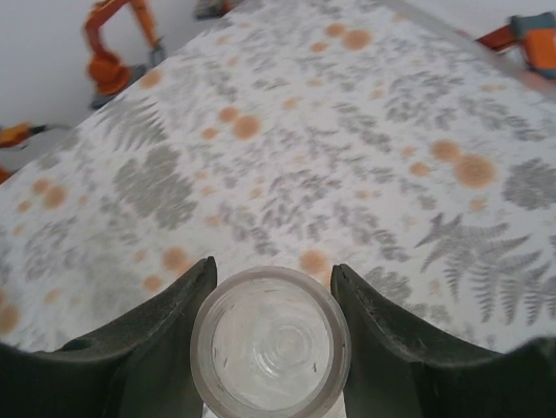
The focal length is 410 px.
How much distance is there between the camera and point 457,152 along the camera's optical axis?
47.0 centimetres

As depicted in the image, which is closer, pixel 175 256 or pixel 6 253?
pixel 175 256

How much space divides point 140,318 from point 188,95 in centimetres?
58.8

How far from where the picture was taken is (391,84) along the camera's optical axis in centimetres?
53.9

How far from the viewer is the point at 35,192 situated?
0.627 metres

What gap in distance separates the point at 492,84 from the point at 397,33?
155 mm

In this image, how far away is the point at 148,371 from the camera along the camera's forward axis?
0.234 feet

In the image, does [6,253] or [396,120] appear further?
[6,253]

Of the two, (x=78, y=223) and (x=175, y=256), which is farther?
(x=78, y=223)

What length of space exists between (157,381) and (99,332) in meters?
0.018

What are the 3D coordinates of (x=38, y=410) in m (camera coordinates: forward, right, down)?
(0.045, -0.026, 0.022)

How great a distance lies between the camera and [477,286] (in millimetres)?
399

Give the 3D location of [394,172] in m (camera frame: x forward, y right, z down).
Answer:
(0.480, 0.136, -0.042)

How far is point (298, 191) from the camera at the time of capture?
0.503 metres

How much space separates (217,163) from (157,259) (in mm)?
149

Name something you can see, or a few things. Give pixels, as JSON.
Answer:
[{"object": "clear bottle", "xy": [270, 351]}]

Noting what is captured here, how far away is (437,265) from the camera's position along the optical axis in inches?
16.49

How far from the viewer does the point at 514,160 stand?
44.8cm
